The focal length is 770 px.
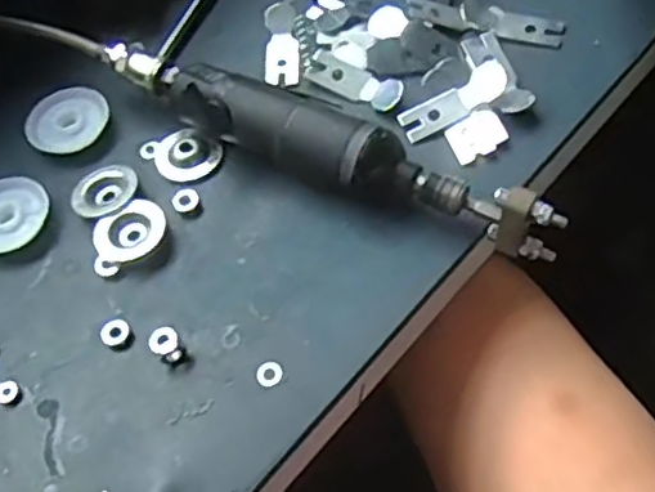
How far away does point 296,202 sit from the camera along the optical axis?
42.6 centimetres

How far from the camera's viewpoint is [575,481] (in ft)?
1.294

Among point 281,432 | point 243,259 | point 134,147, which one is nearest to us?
point 281,432

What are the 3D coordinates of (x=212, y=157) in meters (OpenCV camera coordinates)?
(-0.067, -0.052, 0.453)

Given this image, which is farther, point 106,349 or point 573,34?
point 573,34

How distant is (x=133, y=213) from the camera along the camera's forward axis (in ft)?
1.395

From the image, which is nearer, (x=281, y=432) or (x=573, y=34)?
(x=281, y=432)

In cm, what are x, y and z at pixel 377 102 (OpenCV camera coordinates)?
(2.9, -8.4, 45.3)

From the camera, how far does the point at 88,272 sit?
0.417 meters

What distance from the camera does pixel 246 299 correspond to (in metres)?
0.401

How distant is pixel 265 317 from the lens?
0.395 m

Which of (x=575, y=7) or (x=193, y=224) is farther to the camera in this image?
(x=575, y=7)

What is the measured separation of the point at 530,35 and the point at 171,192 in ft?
0.781

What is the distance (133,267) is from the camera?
416 mm

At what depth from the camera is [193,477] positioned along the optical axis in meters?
0.355

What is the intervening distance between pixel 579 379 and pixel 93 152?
1.015 feet

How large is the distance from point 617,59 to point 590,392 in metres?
0.197

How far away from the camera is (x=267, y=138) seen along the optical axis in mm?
419

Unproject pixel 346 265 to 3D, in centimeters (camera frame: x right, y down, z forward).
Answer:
(1.0, 1.0, 40.4)

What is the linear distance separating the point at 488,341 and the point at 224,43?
0.832 feet

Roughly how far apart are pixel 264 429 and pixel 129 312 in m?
0.098

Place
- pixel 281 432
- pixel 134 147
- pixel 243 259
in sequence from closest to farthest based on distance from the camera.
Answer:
pixel 281 432
pixel 243 259
pixel 134 147

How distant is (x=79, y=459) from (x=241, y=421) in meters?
0.078
